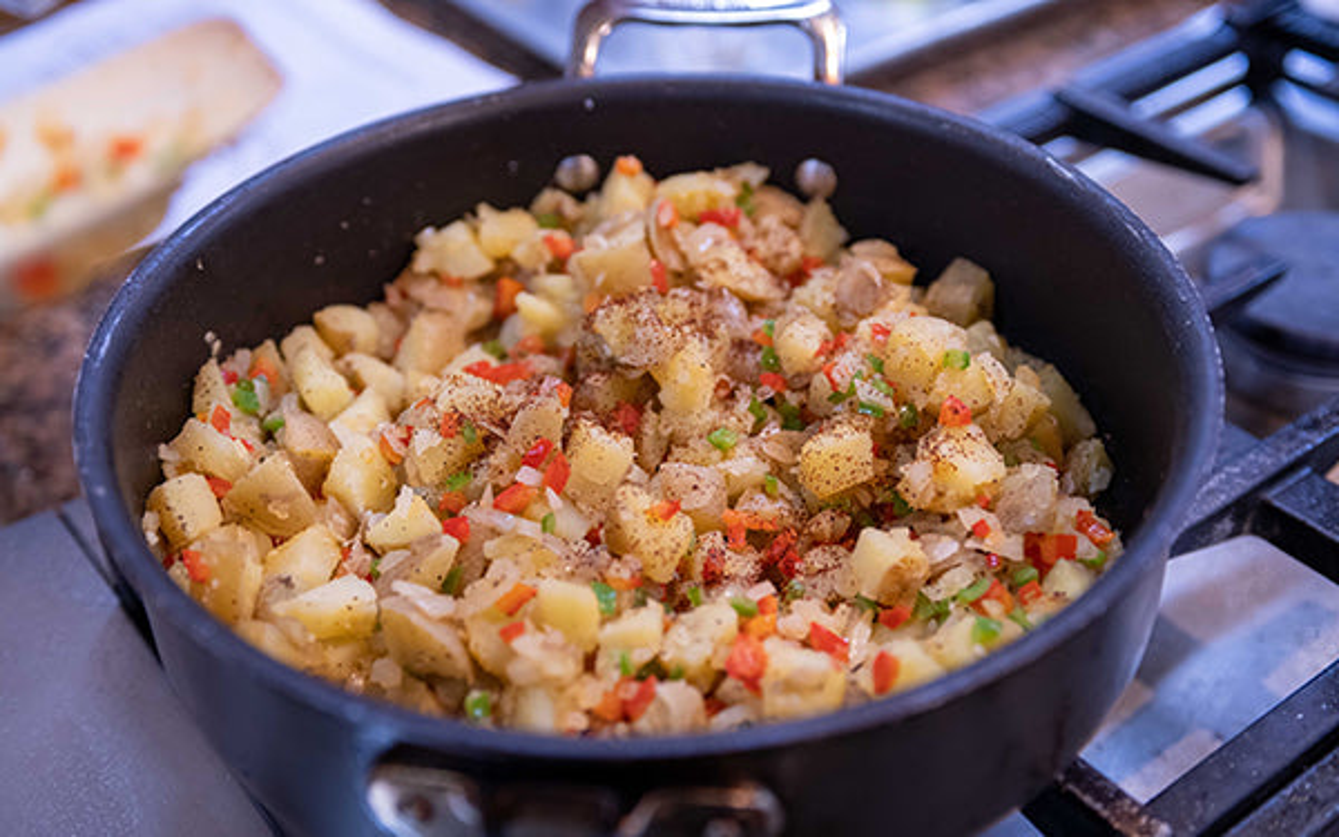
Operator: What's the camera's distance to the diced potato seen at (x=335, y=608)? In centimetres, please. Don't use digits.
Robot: forty-seven centimetres
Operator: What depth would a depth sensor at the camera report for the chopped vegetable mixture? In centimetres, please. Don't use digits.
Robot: fifty-two centimetres
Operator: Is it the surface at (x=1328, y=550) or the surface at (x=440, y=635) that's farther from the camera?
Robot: the surface at (x=1328, y=550)
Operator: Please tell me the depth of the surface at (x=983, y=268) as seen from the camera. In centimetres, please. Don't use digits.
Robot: fifty-eight centimetres
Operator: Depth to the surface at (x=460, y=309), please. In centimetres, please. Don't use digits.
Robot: fifty-nine centimetres
